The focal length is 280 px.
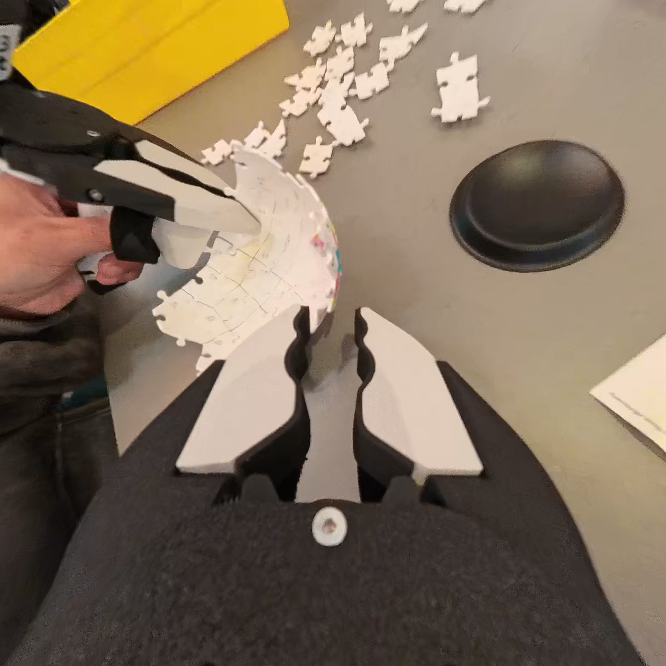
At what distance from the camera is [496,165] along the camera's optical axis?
177 millimetres

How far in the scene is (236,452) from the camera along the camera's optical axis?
65 millimetres

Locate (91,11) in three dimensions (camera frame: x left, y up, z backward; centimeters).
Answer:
(22.6, 30.1, -26.1)

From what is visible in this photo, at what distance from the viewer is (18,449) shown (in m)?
0.258

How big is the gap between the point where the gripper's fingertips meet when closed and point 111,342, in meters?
0.258

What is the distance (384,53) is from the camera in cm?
24.8

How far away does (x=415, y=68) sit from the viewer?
0.236m

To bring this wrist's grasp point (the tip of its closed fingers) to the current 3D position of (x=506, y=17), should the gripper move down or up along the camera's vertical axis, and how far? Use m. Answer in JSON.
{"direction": "up", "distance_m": 0.235}

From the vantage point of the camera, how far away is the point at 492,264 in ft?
0.571

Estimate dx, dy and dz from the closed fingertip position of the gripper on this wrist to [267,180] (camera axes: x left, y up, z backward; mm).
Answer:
(40, 83, -28)

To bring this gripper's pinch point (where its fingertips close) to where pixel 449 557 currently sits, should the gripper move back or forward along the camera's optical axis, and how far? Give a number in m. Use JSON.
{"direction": "back", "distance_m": 0.097}

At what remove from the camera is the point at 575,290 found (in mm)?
157

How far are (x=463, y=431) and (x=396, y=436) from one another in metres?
0.017

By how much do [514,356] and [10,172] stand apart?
287 mm

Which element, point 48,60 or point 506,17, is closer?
point 506,17

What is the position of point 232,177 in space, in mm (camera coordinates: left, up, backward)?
(100, 156, -279)

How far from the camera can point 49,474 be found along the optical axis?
0.871 feet

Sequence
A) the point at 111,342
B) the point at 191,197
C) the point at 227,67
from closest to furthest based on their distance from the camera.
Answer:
the point at 191,197 → the point at 111,342 → the point at 227,67

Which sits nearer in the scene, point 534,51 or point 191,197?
point 191,197

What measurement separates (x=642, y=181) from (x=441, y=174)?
11.1 cm

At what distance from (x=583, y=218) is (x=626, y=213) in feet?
0.095

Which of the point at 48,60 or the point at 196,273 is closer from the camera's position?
the point at 196,273

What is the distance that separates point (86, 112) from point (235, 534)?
0.839 feet

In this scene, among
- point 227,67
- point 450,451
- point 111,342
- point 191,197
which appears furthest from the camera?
point 227,67

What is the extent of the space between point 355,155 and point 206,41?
0.771 ft

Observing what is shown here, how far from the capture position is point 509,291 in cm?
16.9

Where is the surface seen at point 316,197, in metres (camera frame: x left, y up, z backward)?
(0.009, 0.069, -0.142)
